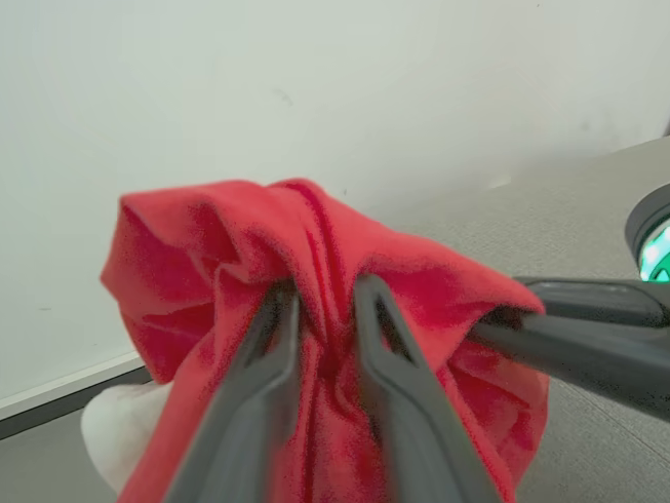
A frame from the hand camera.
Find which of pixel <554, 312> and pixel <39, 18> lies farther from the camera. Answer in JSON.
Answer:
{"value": "pixel <39, 18>"}
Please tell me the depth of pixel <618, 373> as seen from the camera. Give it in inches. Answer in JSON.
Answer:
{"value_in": 6.0}
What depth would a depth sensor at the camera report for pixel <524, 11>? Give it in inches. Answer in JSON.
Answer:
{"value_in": 35.8}
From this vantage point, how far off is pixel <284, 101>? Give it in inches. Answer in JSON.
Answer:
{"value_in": 27.6}
